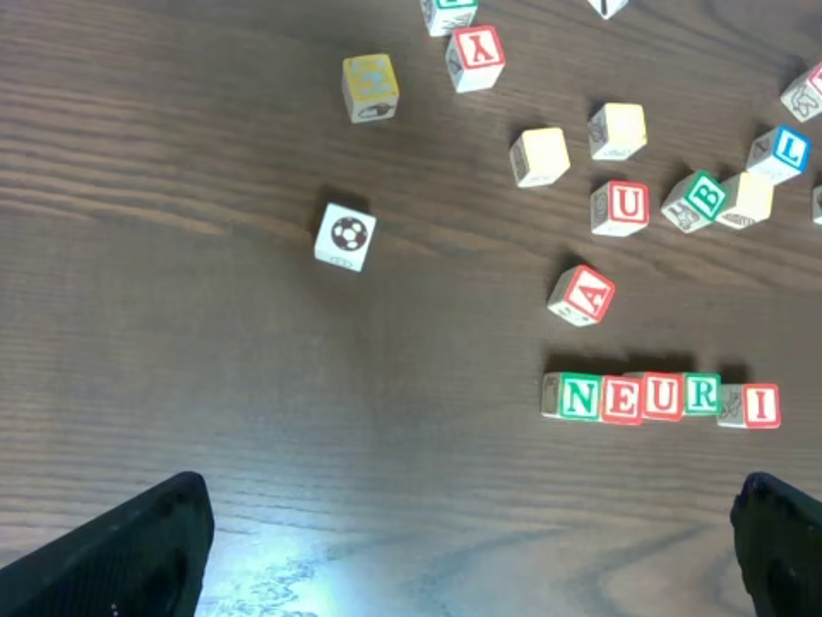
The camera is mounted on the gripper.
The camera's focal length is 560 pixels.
In your own frame, how far and which ways do you need to move to touch the yellow-faced cube at [538, 153] in centimetres? Just the number. Count right and down and forward as positive.
[4.7, -0.2, 31.2]
How far away is the red-faced cube at [622, 197] from the hand's fingertips in centimetres? Just the number.
33.1
